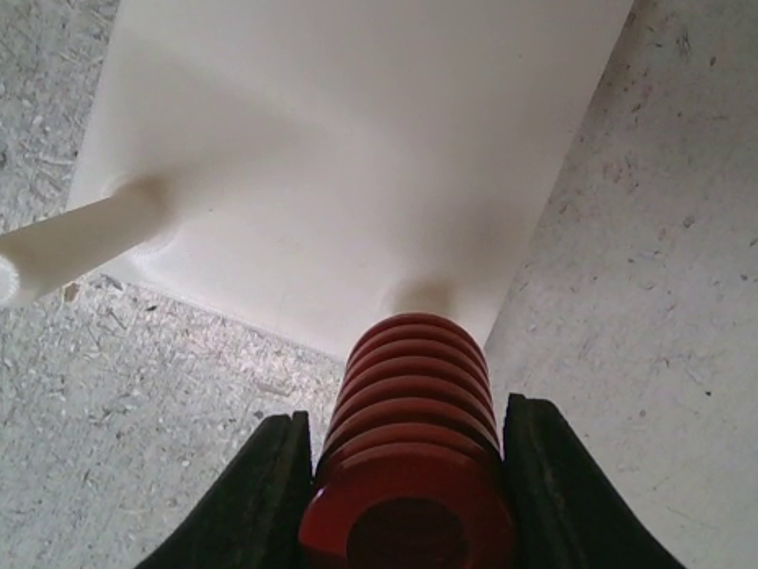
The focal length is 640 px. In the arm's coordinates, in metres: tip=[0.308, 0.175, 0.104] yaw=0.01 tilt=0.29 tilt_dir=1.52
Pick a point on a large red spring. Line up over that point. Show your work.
Large red spring: pixel (407, 532)
Where the gripper would land: (396, 438)
Gap right in the image ≈ 0.001 m
Gap up in the image ≈ -0.009 m
Image right, in the arm's axes = (cos(yaw), sin(yaw)) = (cos(0.01), sin(0.01)) = (1.000, 0.010)
Image up, in the arm's axes = (-sin(yaw), cos(yaw)) = (-0.010, 1.000)
Move = gap right × image right + gap up × image up = 0.001 × (1.000, 0.010) + (-0.009) × (-0.010, 1.000) = (0.001, -0.009) m
Goal = tip + move = (0.308, 0.175) + (0.001, -0.009) = (0.309, 0.166) m
Length of the move = √(0.001² + (-0.009)²) = 0.009 m
Lined up already (within 0.02 m)? 0.009 < 0.02, so yes
